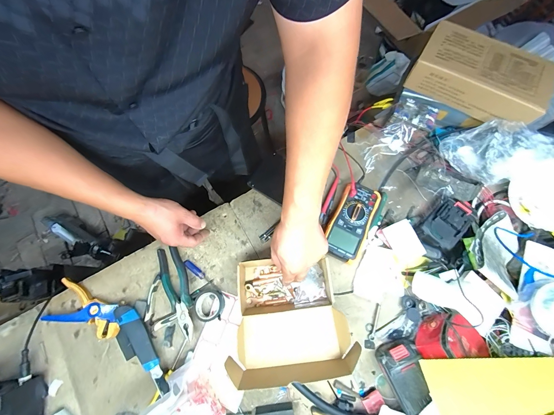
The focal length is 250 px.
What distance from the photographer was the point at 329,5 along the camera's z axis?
23.8 cm

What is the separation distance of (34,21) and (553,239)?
0.856 meters

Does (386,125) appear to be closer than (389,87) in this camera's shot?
Yes

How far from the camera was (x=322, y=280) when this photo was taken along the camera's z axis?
53.2cm

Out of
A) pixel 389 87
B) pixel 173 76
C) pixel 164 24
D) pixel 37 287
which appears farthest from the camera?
pixel 389 87

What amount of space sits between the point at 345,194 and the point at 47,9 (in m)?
0.515

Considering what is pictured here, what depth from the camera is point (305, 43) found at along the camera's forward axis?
0.268 m

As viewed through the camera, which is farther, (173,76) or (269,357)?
(269,357)

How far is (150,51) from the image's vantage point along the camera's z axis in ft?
0.777

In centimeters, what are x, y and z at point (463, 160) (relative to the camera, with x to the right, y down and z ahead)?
(42.1, -10.7, 56.5)

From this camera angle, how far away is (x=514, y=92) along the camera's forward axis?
0.496 meters

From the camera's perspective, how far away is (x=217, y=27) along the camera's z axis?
24.6 cm

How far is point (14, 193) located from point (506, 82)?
2.114m

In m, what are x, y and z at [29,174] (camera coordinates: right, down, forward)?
(-0.320, -0.043, 0.323)

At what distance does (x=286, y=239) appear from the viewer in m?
0.415

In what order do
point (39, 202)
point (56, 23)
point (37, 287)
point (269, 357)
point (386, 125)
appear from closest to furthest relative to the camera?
1. point (56, 23)
2. point (269, 357)
3. point (386, 125)
4. point (37, 287)
5. point (39, 202)

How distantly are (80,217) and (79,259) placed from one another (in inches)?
9.47

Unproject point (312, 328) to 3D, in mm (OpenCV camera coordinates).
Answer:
(67, 228, 470)

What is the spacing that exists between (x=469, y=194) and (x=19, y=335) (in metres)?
0.972

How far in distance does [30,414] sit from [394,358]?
68.5cm

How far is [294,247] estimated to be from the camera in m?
0.415

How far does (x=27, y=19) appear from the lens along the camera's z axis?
19.3 cm
